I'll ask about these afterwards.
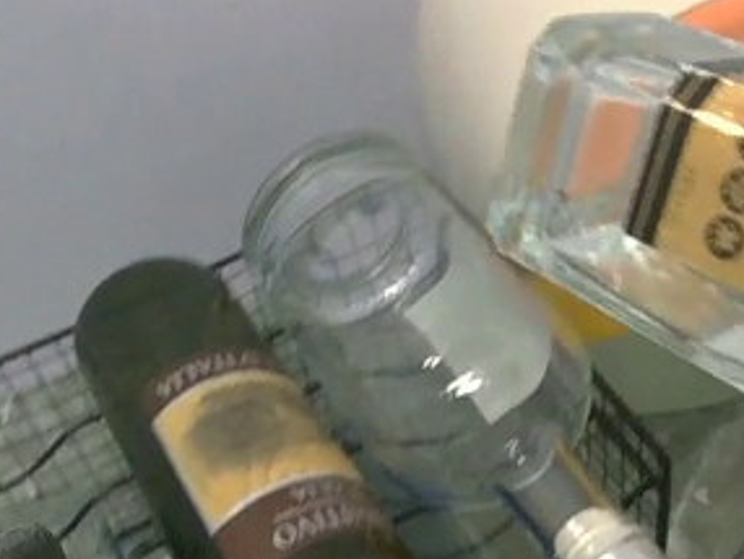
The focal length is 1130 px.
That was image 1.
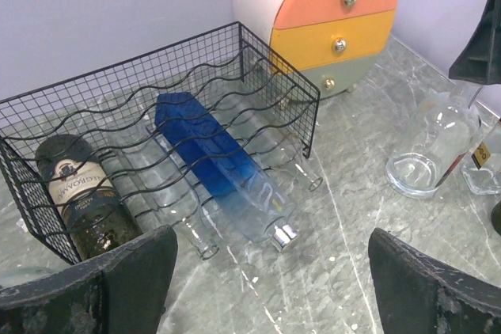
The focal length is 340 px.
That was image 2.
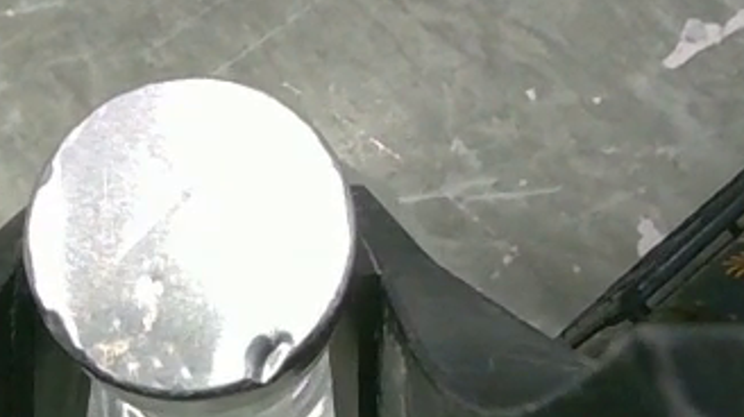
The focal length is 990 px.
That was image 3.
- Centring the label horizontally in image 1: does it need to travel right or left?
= right
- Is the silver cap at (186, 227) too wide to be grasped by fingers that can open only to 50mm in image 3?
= no
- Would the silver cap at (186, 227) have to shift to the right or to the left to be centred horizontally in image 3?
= right
